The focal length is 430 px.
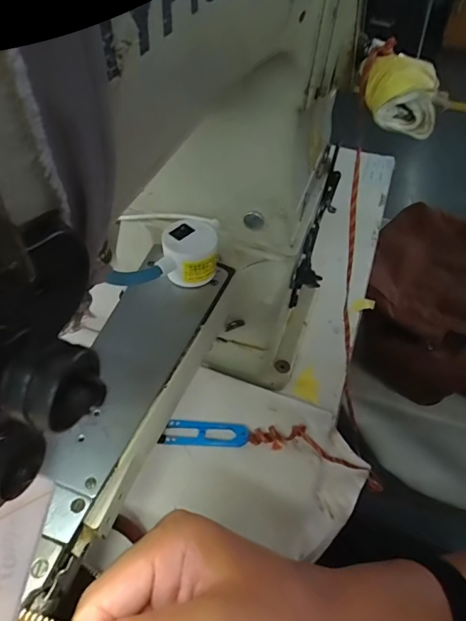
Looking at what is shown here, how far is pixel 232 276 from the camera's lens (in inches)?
12.18

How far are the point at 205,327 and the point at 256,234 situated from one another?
0.082m

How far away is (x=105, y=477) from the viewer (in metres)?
0.216

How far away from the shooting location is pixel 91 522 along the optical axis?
209 mm

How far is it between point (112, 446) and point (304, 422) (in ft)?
0.653

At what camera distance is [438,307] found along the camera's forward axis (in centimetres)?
66.6

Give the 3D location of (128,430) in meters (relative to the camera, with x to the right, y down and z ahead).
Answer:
(-0.056, 0.065, 0.232)

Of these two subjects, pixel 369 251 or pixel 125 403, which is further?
pixel 369 251

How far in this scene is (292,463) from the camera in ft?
1.161

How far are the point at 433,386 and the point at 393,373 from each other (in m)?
0.057

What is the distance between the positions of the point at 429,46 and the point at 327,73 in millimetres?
2705

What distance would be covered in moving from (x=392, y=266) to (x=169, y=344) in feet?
1.759

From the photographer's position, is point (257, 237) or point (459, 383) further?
point (459, 383)

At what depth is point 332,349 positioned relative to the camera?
0.461 metres

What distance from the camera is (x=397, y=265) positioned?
0.696 m

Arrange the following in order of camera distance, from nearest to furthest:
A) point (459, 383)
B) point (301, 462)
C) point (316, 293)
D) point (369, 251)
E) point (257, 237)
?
point (257, 237) < point (301, 462) < point (316, 293) < point (369, 251) < point (459, 383)

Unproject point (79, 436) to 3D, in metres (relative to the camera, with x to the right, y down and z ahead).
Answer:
(-0.081, 0.066, 0.227)

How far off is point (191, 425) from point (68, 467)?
16.5 centimetres

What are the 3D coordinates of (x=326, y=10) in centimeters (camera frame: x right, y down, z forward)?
(4.5, -14.4, 20.6)

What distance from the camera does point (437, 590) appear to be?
0.777ft

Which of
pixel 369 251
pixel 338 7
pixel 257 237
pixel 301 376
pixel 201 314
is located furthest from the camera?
pixel 369 251

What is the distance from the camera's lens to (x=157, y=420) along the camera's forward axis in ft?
0.817

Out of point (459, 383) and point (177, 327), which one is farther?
point (459, 383)
